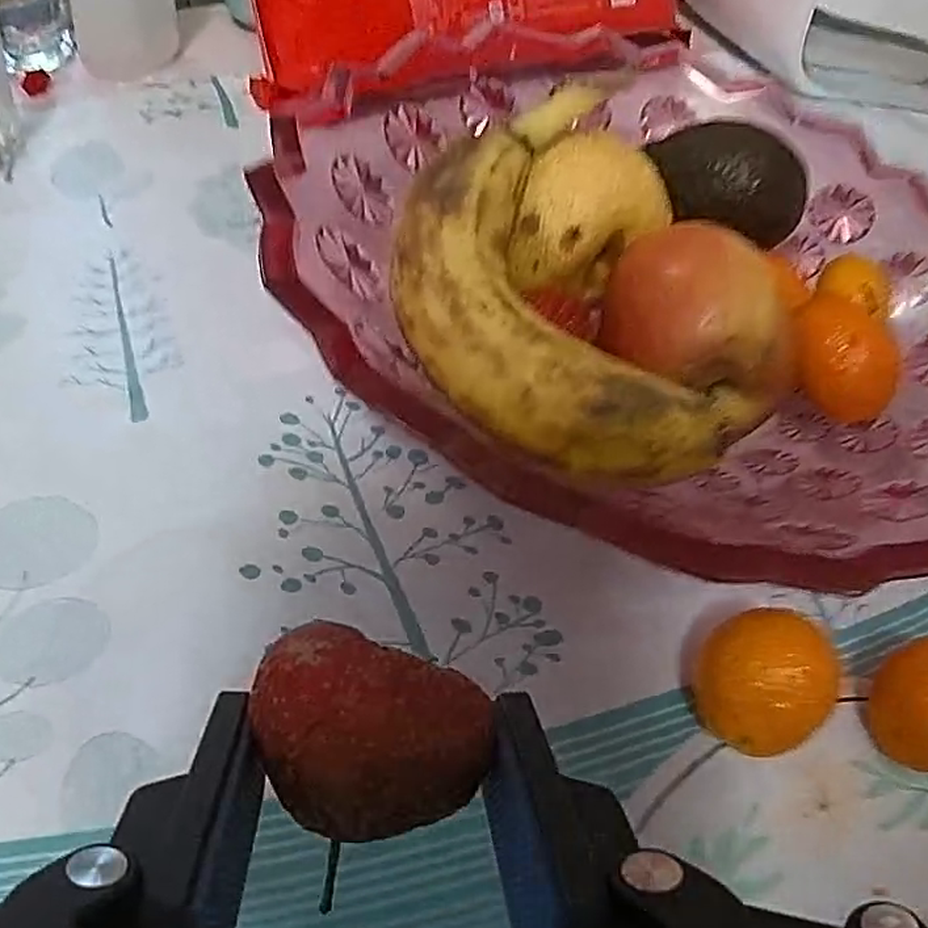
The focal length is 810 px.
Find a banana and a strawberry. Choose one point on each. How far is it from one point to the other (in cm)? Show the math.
Banana: at (536, 386), depth: about 18.5 cm
Strawberry: at (376, 740), depth: about 9.9 cm
Gap across the image: about 7.0 cm
Depth gap = 18.5 - 9.9 = 8.6 cm
Distance = sqrt(gap across the image^2 + depth gap^2) = sqrt(7.0^2 + 8.6^2) = 11.1 cm
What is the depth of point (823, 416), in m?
0.25
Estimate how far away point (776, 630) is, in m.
0.18
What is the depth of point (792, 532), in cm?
19.3
